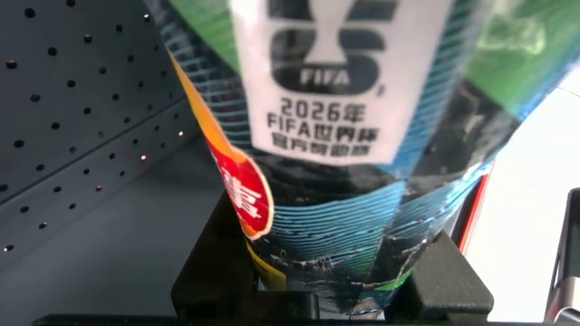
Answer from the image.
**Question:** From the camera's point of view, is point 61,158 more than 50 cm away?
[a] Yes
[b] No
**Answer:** [b] No

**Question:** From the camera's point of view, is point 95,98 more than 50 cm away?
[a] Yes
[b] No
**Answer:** [b] No

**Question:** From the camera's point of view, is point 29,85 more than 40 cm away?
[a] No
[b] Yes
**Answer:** [a] No

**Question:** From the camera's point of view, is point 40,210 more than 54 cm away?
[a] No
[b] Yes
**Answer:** [a] No

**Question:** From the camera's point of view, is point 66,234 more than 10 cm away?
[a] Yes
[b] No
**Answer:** [a] Yes

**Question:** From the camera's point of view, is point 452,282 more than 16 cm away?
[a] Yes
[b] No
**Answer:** [b] No

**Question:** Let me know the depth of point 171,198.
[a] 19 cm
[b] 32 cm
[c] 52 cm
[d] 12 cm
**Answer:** [b] 32 cm

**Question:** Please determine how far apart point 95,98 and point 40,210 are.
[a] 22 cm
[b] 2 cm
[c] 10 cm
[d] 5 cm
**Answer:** [c] 10 cm

